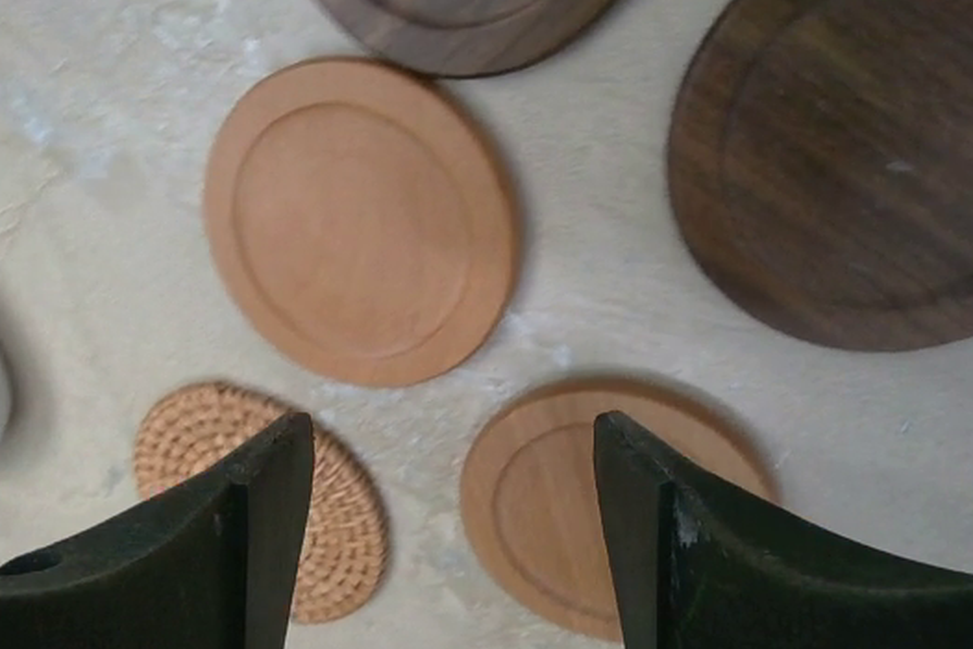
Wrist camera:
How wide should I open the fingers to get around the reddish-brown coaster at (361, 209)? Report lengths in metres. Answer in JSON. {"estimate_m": 0.088}
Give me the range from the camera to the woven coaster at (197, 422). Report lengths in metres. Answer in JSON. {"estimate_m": 0.242}
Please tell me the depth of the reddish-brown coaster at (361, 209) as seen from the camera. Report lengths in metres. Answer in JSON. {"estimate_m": 0.189}
